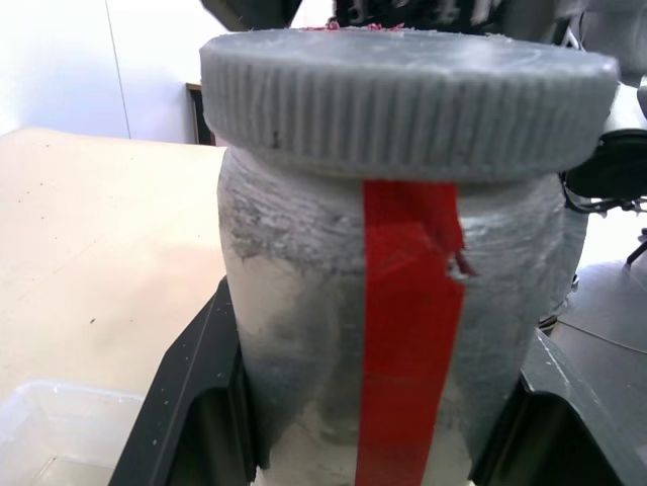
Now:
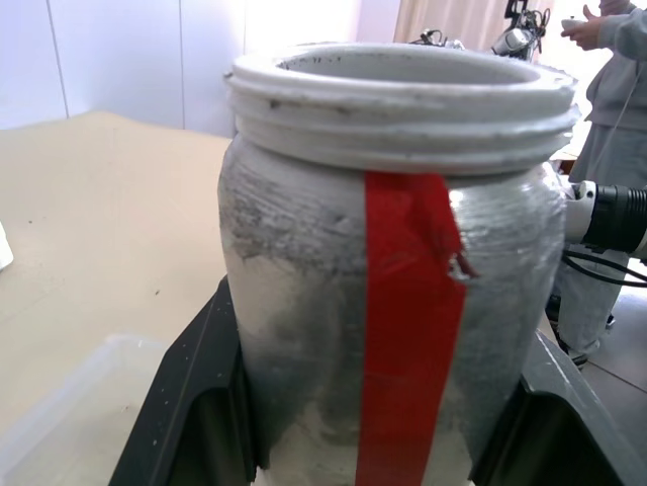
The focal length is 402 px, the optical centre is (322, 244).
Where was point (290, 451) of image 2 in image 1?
on the gripper
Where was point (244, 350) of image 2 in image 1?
on the gripper
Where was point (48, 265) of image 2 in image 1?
out of view
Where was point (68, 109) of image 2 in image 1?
out of view
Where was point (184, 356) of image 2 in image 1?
on the gripper
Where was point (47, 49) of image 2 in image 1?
out of view
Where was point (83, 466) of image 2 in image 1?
out of view
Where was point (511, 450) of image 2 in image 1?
on the gripper
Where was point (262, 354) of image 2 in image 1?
on the gripper
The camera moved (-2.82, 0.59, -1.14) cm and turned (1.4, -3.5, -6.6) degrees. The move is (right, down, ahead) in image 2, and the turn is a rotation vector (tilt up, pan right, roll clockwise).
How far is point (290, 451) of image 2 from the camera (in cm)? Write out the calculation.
In image 1: it moves with the camera, so can't triangulate
Depth ~ 6.3 cm
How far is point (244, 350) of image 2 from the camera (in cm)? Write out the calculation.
In image 1: it moves with the camera, so can't triangulate
Depth ~ 6.3 cm
